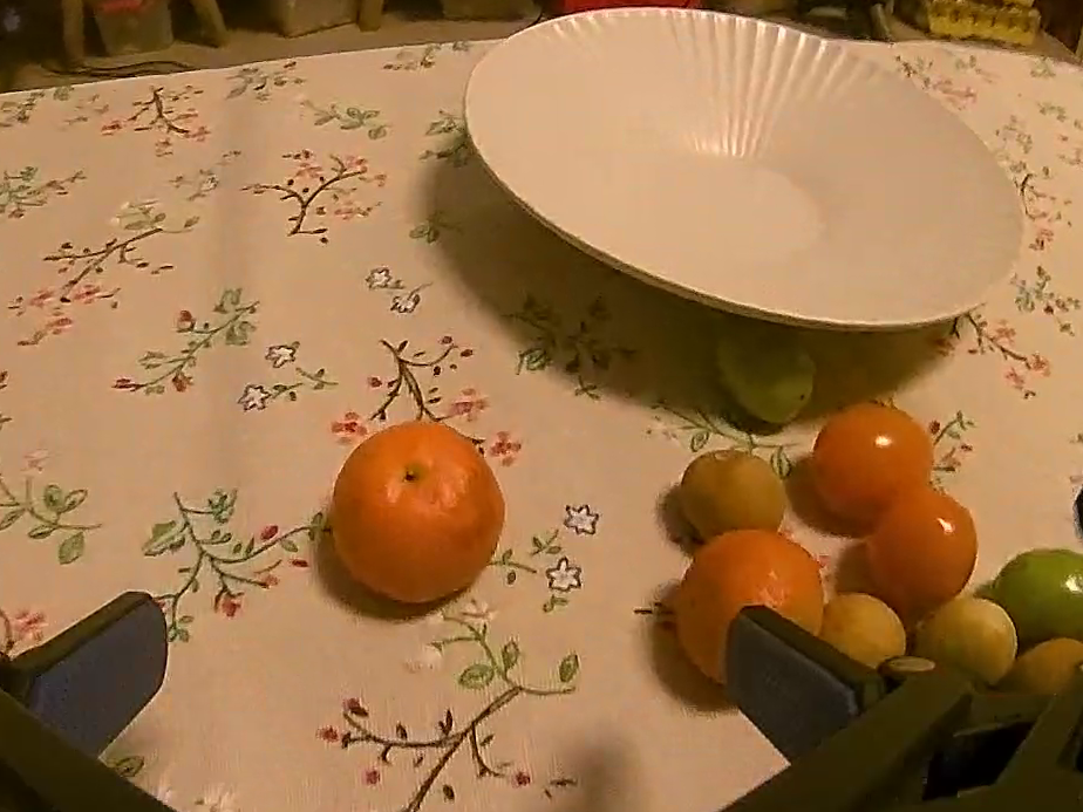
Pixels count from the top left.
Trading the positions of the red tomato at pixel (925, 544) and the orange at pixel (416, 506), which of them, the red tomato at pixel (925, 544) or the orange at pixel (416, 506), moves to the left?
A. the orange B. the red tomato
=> B
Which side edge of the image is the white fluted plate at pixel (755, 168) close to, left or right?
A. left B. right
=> B
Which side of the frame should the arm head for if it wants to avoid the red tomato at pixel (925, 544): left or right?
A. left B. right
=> A
